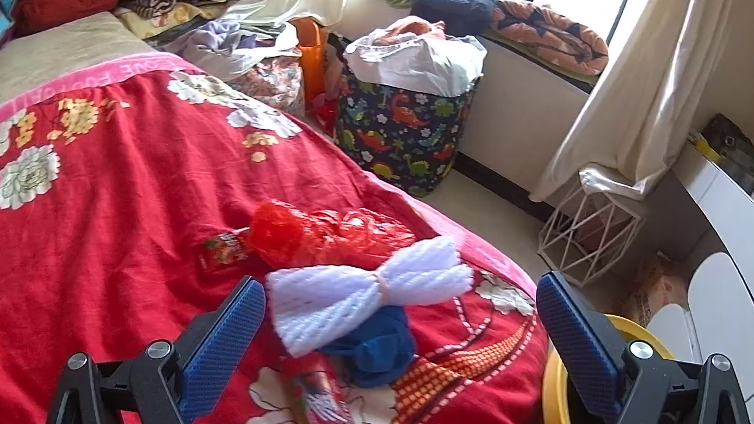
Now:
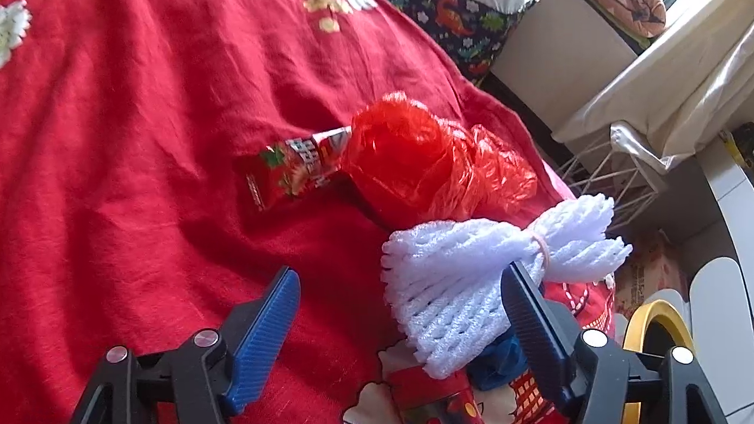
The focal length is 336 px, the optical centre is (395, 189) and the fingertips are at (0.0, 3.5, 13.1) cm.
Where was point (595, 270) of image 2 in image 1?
[432, 292]
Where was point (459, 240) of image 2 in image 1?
[306, 277]
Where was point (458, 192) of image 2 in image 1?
[311, 251]
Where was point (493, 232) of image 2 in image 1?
[332, 271]
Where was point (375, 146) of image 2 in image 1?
[260, 232]
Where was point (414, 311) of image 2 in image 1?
[280, 321]
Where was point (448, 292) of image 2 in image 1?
[305, 310]
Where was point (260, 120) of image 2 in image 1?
[207, 225]
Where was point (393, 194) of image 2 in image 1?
[270, 257]
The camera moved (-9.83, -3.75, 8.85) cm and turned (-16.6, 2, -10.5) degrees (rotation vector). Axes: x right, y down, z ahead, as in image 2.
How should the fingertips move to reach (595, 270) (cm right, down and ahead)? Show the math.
Same point in image 1: (432, 292)
Lens distortion: too large to triangulate
Depth by eye ≈ 15.9 cm
Right of the camera ≈ 11.1 cm
Down from the camera ≈ 4.5 cm
Offset = (right, down, depth) - fingertips = (11.1, 4.5, 15.9) - (0.0, 3.5, 13.1) = (11.1, 1.0, 2.8) cm
Between the fingers? no
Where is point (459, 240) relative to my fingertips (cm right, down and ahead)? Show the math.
Same point in image 1: (306, 277)
Lens distortion: small
Without the rotation = (306, 277) rotated by (16.6, -2, 10.5) degrees = (290, 160)
Parallax in x = 290 - 459 = -169 px
Pixels from centre = 290 - 395 = -105 px
Depth = (focal length × move right - pixels from centre × move ahead) / parallax = (336 × (-9.83) - (-105) × 8.85) / (-169) = (-3302.88 - (-929.25)) / (-169) = -2373.63 / (-169) = 14.0 cm
Right of the camera = (x - centre x) × depth / focal length = (459 - 395) × 14.0 / 336 = 2.7 cm
Down from the camera = (y - centre y) × depth / focal length = (240 - 189) × 14.0 / 336 = 2.1 cm
Offset = (right, down, depth) - fingertips = (2.7, 2.1, 14.0) - (0.0, 3.5, 13.1) = (2.7, -1.4, 0.9) cm
Between the fingers? maybe
